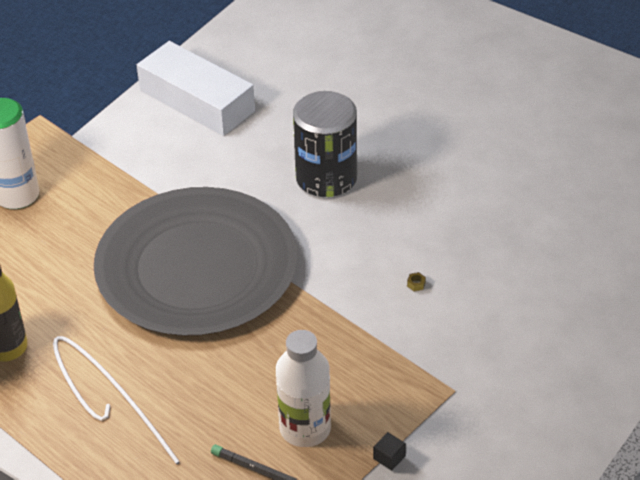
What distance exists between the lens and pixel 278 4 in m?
2.08

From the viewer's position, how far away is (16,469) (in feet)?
5.07

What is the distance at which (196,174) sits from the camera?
1844mm

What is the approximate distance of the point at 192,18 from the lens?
10.185ft

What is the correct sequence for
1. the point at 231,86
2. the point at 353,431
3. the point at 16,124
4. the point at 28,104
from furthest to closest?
the point at 28,104
the point at 231,86
the point at 16,124
the point at 353,431

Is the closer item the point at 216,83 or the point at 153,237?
the point at 153,237

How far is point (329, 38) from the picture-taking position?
6.634 feet

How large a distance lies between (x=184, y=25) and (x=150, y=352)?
60.94 inches

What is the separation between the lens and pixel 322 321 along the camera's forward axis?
1.67 metres

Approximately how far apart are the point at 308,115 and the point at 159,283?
0.26 m

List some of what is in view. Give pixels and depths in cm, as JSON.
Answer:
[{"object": "plate", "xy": [195, 260], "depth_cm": 173.6}, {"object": "cube", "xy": [389, 451], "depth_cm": 152.0}]

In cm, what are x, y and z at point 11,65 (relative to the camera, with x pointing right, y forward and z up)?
(-60.9, 301.1, 34.4)

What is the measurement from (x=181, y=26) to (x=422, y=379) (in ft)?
5.35

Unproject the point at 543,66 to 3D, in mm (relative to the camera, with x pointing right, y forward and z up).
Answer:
(289, 1973, 224)

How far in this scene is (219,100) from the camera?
187.1 cm

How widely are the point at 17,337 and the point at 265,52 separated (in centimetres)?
57.2

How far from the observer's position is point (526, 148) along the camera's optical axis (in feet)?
6.12

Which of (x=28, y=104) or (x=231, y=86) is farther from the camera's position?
(x=28, y=104)
